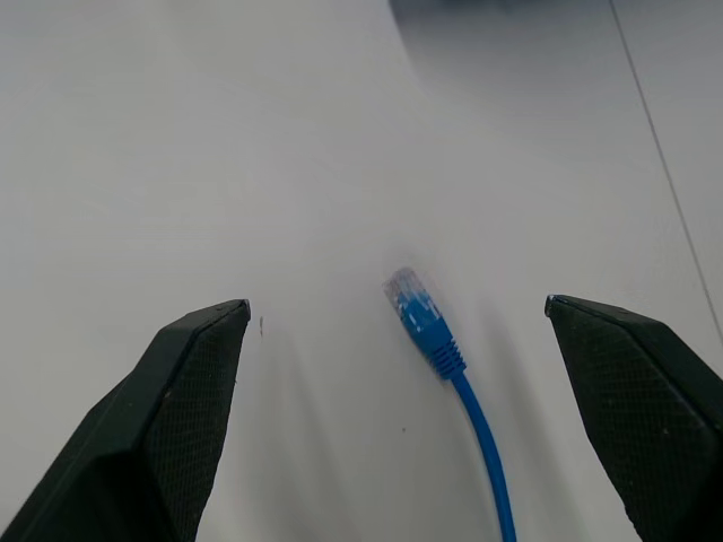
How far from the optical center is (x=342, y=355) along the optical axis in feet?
0.527

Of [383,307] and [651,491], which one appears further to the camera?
[383,307]

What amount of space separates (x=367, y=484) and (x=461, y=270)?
0.285 feet

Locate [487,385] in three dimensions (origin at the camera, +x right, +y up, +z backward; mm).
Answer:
(51, -44, -171)

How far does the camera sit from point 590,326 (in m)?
0.084

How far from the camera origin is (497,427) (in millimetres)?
169

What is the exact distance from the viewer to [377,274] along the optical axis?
6.60 inches

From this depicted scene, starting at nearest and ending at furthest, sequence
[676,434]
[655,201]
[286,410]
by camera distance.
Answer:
[676,434] → [286,410] → [655,201]

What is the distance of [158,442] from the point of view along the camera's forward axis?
0.060 meters

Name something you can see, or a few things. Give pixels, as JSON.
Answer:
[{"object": "blue cable", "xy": [443, 359]}]

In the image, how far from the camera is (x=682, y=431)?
0.199 ft

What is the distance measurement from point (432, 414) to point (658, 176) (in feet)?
0.526

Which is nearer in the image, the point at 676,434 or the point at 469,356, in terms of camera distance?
the point at 676,434

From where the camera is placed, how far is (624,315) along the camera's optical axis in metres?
0.079

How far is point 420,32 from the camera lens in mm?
186

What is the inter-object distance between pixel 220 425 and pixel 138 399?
0.077 ft

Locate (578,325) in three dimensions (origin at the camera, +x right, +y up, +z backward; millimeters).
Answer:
(45, -11, -89)

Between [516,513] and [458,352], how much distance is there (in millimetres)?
66
